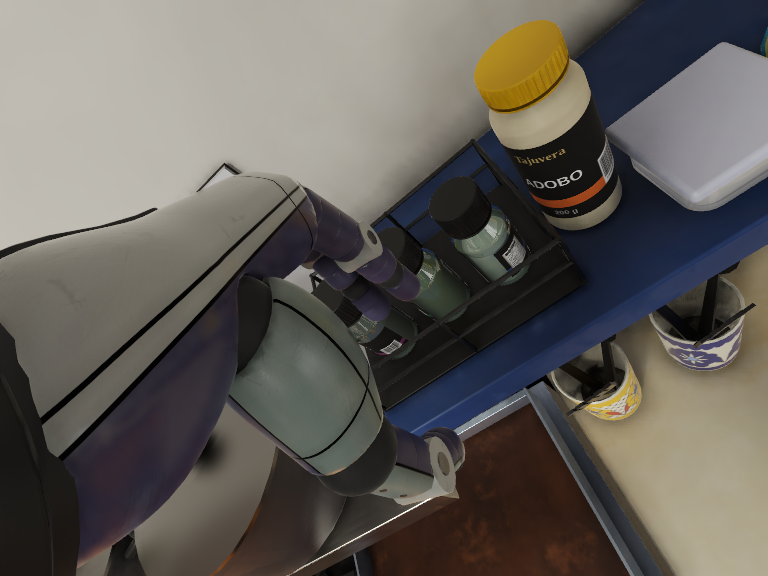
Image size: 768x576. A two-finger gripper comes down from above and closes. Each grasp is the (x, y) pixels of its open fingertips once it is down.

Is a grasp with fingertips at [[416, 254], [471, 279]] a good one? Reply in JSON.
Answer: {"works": false, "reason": "misses"}

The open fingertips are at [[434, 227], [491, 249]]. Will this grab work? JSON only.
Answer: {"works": true}

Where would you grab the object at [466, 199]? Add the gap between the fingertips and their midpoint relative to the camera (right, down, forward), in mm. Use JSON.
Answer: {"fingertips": [[440, 247], [504, 194]], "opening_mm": 59, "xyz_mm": [65, -49, 305]}

